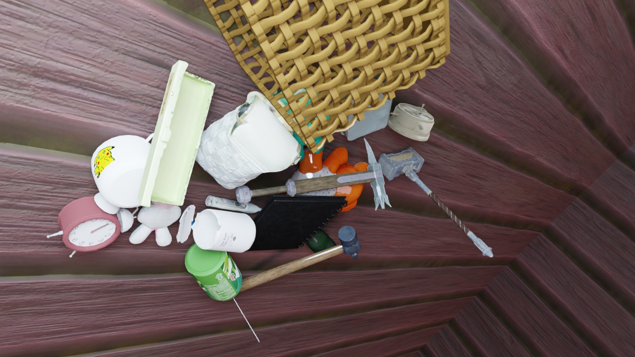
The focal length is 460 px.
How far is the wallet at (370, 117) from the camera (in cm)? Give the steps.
Endpoints: (342, 133), (391, 107)
Physical span ≈ 10.5 cm
Span in the image = √((391 − 342)² + (133 − 107)²) = 55 px
Distance from the camera = focal length × physical span / span in the image = 460 × 10.5 / 55 = 87.8 cm
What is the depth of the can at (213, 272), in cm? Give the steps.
Endpoints: (192, 244), (235, 296)
Physical span ≈ 13.9 cm
Span in the image = √((235 − 192)² + (296 − 244)²) = 67 px
Distance from the camera = focal length × physical span / span in the image = 460 × 13.9 / 67 = 95.4 cm
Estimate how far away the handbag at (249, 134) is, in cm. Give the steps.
Endpoints: (212, 177), (283, 119)
Physical span ≈ 14.1 cm
Span in the image = √((283 − 212)² + (177 − 119)²) = 92 px
Distance from the camera = focal length × physical span / span in the image = 460 × 14.1 / 92 = 70.5 cm
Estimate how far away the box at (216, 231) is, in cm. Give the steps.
Endpoints: (179, 224), (255, 236)
Physical span ≈ 14.2 cm
Span in the image = √((255 − 179)² + (236 − 224)²) = 77 px
Distance from the camera = focal length × physical span / span in the image = 460 × 14.2 / 77 = 84.8 cm
